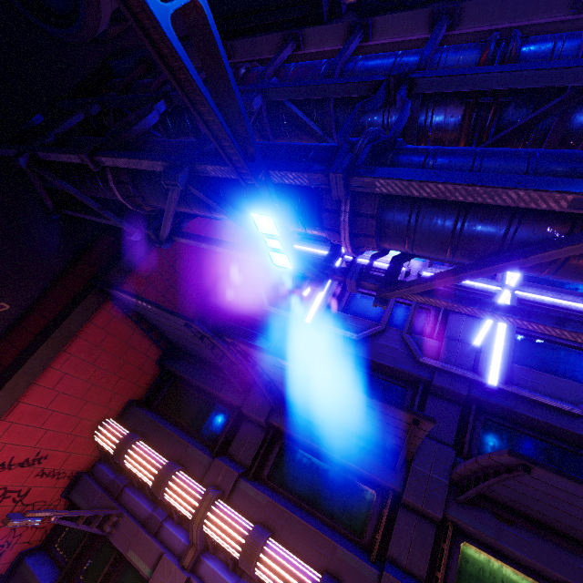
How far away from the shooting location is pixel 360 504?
7.89 metres

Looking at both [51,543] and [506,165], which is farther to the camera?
[51,543]

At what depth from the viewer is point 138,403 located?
1085cm

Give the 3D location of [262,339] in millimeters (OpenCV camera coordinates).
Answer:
(-1136, 1893, 11539)

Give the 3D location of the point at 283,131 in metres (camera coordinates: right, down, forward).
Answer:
(-0.17, -3.44, 6.27)

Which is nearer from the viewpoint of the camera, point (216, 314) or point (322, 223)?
point (322, 223)

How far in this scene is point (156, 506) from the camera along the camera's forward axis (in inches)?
347

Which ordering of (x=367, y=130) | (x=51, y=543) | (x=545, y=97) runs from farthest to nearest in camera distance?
(x=51, y=543), (x=545, y=97), (x=367, y=130)

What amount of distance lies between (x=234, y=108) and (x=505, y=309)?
4.02 m

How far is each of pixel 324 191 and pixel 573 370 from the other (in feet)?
31.7

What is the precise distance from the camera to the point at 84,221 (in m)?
9.84

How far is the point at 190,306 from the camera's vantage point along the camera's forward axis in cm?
1202

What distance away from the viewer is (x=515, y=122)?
14.3 feet

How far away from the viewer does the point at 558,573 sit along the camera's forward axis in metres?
5.92

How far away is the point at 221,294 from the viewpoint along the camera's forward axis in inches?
490

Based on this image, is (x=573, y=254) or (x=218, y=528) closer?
(x=573, y=254)

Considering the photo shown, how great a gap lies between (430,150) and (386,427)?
5435 mm

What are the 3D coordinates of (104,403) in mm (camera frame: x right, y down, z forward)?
(-6231, 3714, 9703)

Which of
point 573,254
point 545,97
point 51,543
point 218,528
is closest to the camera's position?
point 573,254

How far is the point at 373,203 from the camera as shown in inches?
140

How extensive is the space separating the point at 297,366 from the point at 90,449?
29.8 ft

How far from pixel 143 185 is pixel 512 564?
11.3 metres

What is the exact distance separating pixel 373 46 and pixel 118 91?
269 inches
